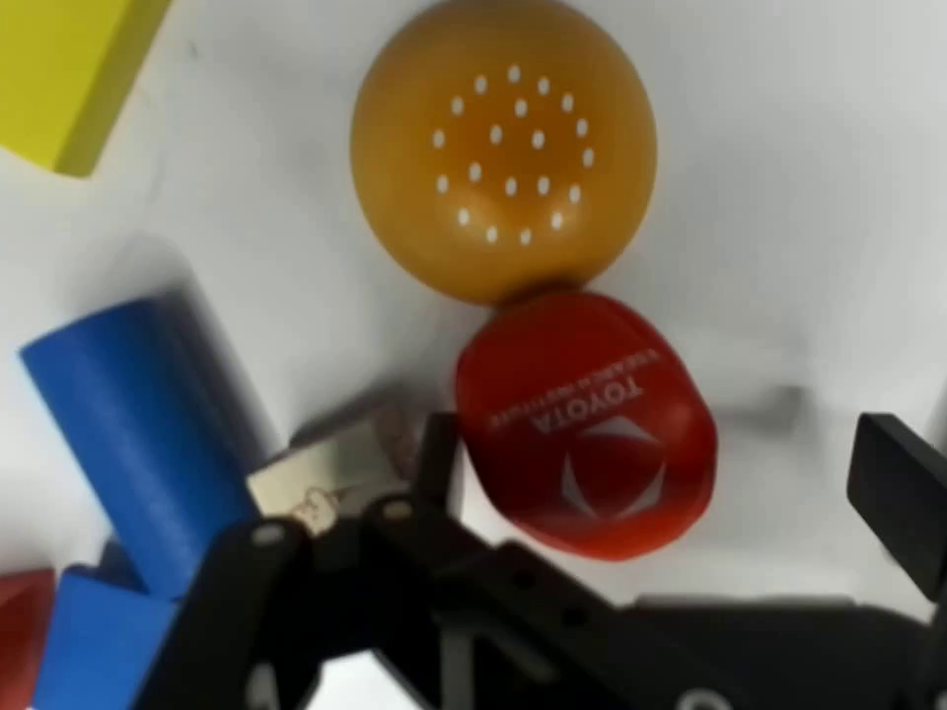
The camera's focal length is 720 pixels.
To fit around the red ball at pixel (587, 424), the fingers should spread two inches.
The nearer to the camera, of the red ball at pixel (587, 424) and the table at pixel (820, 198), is the red ball.
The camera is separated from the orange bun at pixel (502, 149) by six inches.
